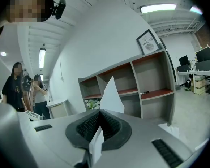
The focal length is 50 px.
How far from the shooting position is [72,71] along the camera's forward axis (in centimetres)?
93.8

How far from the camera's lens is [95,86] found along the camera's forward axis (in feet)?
2.26

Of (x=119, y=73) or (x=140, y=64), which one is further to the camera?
(x=119, y=73)

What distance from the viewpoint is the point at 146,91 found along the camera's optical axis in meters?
0.42

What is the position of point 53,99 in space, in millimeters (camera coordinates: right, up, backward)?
(-3632, -1129, -2851)

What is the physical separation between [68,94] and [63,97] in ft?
1.56

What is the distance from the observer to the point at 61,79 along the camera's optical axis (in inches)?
51.98

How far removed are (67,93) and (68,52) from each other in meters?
0.99

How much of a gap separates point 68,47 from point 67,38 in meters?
0.37

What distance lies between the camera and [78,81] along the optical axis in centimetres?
65.5

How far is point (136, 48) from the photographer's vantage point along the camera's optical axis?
408mm

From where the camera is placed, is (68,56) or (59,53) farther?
(59,53)

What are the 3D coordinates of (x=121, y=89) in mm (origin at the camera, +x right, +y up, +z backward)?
(168, -57, -530)

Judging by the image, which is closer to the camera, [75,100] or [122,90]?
[122,90]

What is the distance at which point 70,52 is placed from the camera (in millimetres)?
926

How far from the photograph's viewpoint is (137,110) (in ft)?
1.55

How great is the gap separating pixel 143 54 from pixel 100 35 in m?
0.56

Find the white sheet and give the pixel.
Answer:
(112,94)
